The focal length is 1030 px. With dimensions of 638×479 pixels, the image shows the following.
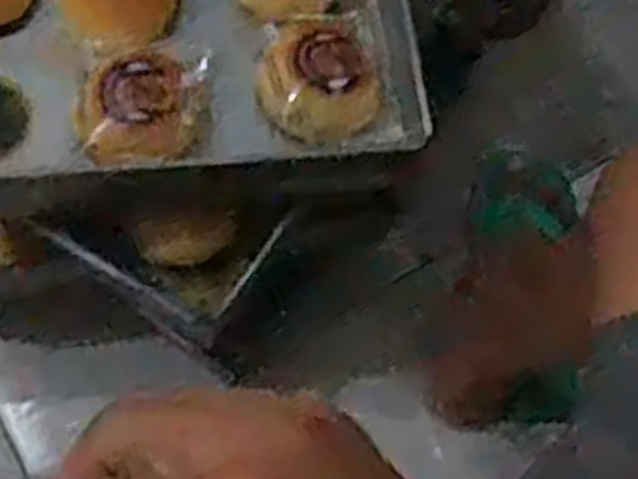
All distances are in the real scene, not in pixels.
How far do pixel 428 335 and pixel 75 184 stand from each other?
33.7 centimetres

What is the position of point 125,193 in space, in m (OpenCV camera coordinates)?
(-0.146, -0.035, 0.776)

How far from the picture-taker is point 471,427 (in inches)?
35.72

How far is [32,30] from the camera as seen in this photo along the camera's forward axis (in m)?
0.837

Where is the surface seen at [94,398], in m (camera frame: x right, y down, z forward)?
(-0.204, 0.143, 0.942)

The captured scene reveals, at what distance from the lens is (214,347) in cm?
89.7

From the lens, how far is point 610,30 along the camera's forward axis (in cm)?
118.1

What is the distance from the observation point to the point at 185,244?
80.3 centimetres

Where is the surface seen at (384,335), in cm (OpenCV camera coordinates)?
(5.7, 8.3, 91.3)

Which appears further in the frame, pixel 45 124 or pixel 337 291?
pixel 337 291

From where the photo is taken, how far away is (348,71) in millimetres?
775

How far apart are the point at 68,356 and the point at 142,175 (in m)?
0.250

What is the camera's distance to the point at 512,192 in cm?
97.1

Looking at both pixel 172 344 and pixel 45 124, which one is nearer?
pixel 45 124

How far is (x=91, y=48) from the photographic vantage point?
78.6cm

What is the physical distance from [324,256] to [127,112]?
0.236 meters

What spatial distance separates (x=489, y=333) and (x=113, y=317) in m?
0.336

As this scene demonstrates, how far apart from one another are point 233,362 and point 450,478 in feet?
0.701

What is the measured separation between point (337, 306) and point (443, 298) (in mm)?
92

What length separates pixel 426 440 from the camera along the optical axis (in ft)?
3.010

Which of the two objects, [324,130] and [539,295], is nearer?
[324,130]
